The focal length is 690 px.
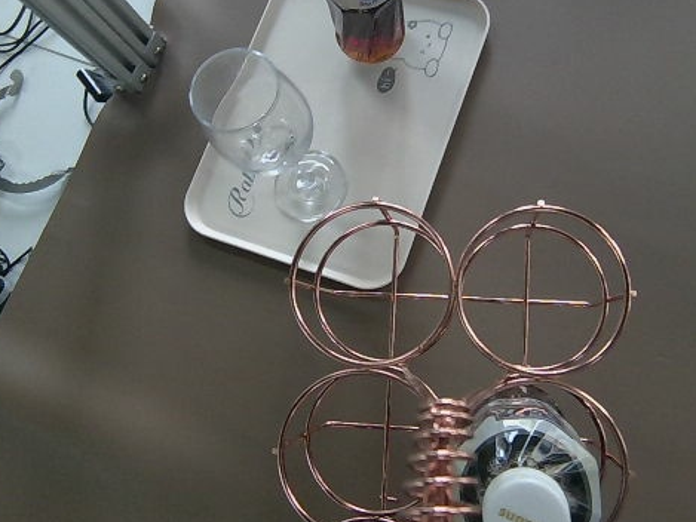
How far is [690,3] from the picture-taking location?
2.006 ft

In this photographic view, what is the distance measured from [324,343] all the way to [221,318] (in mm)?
99

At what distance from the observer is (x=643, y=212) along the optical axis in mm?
579

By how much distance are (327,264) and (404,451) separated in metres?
0.176

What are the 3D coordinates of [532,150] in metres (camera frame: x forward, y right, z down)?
(0.612, 0.165, -0.099)

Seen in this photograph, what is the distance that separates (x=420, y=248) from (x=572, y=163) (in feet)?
0.504

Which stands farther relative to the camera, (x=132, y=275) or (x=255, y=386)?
(x=132, y=275)

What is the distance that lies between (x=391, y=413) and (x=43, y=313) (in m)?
0.345

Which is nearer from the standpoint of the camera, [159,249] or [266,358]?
[266,358]

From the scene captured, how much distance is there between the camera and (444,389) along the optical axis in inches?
22.90

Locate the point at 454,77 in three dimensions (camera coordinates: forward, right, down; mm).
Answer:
(641, 100, -172)

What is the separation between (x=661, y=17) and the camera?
24.19 inches

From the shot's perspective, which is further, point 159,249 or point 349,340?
point 159,249

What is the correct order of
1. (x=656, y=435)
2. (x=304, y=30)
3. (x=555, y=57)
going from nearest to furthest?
(x=656, y=435), (x=555, y=57), (x=304, y=30)

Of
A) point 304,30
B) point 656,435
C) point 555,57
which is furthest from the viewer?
point 304,30

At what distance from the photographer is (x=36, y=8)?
1.895ft

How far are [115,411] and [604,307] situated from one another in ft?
1.440

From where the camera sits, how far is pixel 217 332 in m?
0.634

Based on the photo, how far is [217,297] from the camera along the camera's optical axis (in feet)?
2.106

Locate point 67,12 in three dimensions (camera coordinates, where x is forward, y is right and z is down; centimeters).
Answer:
(59.4, -23.8, -21.1)

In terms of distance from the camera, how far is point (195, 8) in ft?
2.355

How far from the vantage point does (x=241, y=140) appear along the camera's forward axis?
0.471 m

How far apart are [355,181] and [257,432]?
0.240 meters
